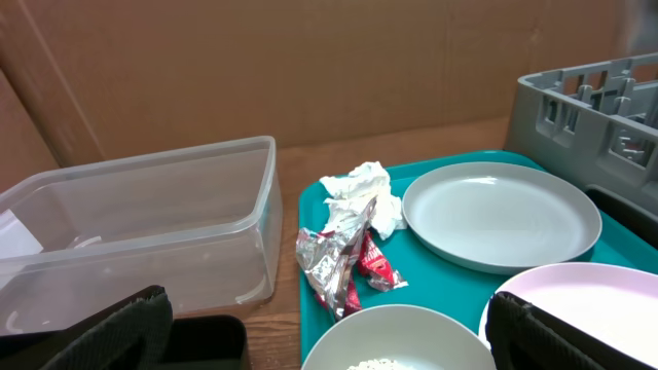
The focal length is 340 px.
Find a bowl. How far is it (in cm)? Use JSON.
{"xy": [403, 333], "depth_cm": 22.8}
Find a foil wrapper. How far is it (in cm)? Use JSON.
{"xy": [327, 250], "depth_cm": 29.3}
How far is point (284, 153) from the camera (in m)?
0.606
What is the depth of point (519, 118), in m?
0.446
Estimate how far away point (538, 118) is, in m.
0.412
